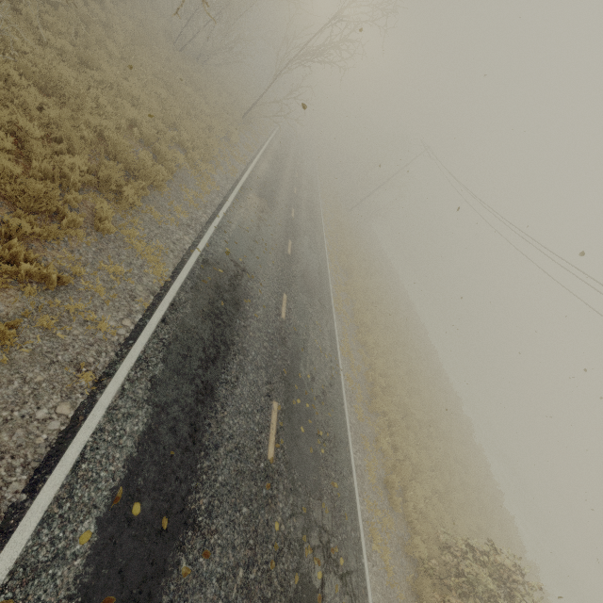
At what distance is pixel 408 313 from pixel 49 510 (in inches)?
1276

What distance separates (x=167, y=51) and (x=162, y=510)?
22.6m

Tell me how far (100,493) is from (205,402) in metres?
2.32

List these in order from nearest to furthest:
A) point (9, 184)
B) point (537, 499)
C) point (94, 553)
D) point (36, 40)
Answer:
point (94, 553)
point (9, 184)
point (36, 40)
point (537, 499)

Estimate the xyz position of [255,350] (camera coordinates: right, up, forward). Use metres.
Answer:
(-1.29, -1.40, 8.52)

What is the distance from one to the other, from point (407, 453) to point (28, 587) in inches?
504

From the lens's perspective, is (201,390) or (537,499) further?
(537,499)

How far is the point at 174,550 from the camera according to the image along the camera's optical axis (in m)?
4.44

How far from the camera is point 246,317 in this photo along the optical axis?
9078 millimetres

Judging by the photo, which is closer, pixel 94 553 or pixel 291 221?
pixel 94 553

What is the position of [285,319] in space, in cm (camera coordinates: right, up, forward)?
(-59, -66, 1080)

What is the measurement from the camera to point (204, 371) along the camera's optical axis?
22.1 ft

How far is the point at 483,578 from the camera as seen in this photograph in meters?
8.25

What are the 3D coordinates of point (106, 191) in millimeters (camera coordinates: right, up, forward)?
(-4968, 2803, 7699)

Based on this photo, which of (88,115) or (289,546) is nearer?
(289,546)

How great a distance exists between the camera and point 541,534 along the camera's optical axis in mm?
27172

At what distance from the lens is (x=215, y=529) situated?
5.03m

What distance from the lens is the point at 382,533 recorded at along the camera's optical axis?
8922 mm

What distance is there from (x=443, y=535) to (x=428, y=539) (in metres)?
0.61

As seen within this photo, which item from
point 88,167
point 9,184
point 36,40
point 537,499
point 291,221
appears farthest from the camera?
point 537,499

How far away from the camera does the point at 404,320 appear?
29.8 metres

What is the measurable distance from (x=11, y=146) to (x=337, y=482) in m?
10.9
